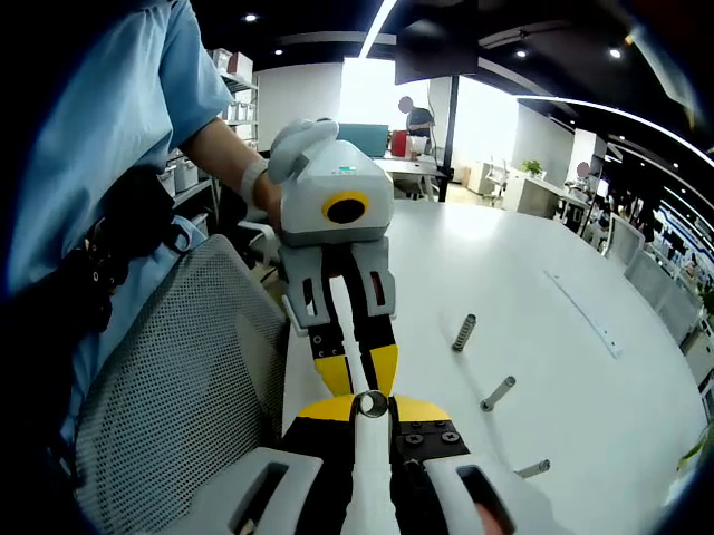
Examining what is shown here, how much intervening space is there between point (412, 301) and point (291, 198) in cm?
27.2

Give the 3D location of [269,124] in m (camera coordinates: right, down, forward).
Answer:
(-1.775, -2.905, 3.336)

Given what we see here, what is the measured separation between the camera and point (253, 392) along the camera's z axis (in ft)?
0.753

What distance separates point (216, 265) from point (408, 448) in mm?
261

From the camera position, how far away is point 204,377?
178mm

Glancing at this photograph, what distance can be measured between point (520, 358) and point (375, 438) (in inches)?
8.97

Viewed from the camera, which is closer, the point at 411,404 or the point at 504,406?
the point at 411,404

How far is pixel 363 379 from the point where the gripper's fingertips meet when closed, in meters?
0.134

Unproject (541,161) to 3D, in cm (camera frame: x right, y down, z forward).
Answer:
(358.6, -251.6, 338.9)

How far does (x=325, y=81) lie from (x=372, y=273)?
4.510 m

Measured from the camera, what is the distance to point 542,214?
111.71 inches

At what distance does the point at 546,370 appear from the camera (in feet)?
0.829

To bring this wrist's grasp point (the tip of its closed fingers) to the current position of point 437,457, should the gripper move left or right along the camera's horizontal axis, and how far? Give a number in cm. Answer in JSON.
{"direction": "right", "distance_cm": 1.8}

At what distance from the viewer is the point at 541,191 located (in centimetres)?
263.8

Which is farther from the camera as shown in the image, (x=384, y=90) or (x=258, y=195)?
(x=384, y=90)

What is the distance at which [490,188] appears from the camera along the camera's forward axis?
3.629m

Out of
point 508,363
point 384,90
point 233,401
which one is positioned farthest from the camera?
point 384,90

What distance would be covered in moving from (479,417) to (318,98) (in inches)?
179.31

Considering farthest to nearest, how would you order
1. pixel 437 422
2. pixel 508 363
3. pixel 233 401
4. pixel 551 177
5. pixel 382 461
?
pixel 551 177 > pixel 508 363 > pixel 233 401 > pixel 382 461 > pixel 437 422

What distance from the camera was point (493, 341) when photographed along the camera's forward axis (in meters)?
0.300

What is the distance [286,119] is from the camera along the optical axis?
3316 mm

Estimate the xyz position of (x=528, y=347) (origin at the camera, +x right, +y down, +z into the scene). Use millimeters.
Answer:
(244, 96, 289)

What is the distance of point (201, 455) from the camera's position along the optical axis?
12.9 centimetres

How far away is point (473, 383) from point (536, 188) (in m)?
3.695

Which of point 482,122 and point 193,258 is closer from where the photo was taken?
point 193,258

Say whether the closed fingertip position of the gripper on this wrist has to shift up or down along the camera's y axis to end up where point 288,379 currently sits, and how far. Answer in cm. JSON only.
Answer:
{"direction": "down", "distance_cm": 4.6}

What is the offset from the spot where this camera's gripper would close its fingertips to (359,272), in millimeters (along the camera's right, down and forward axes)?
(-9, -70, 47)
